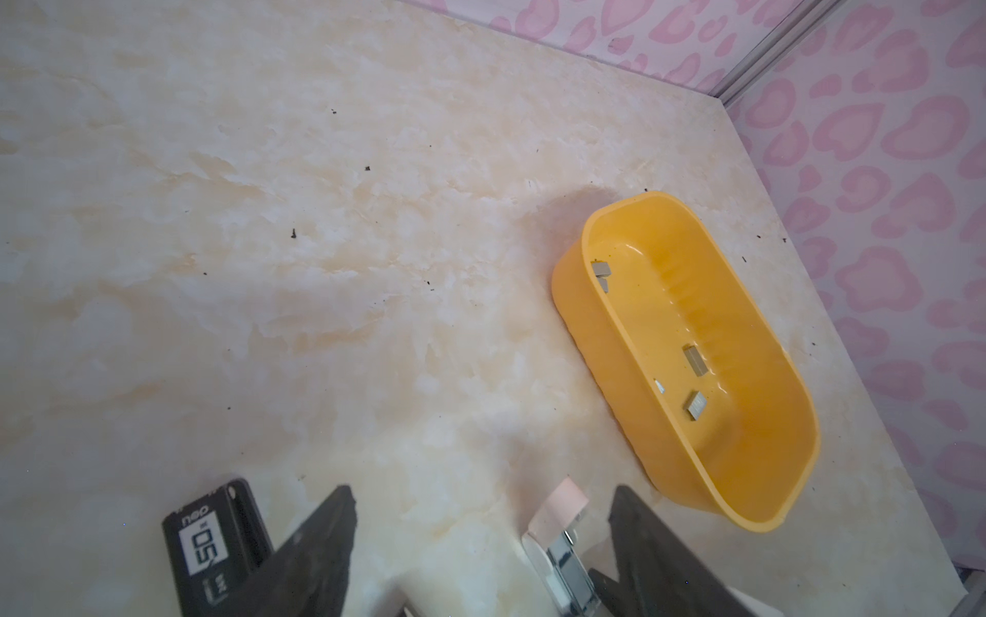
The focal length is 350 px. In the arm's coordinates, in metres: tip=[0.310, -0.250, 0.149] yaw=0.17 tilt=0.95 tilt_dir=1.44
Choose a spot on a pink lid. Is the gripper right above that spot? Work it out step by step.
Pink lid: at (560, 502)
Where the gripper would land: (388, 491)
Gap right in the image ≈ 0.095 m
Gap up in the image ≈ -0.006 m
Image right, in the arm's axes = (cos(yaw), sin(yaw)) = (cos(0.17), sin(0.17)) = (0.986, 0.169)
Image up, in the arm's axes = (-sin(yaw), cos(yaw)) = (-0.169, 0.986)
Move = gap right × image right + gap up × image up = 0.095 × (0.986, 0.169) + (-0.006) × (-0.169, 0.986) = (0.095, 0.010) m
New position = tip + move = (0.310, -0.250) + (0.095, 0.010) = (0.405, -0.240) m
Length of the move = √(0.095² + 0.010²) = 0.096 m
Lined up (within 0.02 m)? 0.096 ≥ 0.02, so no
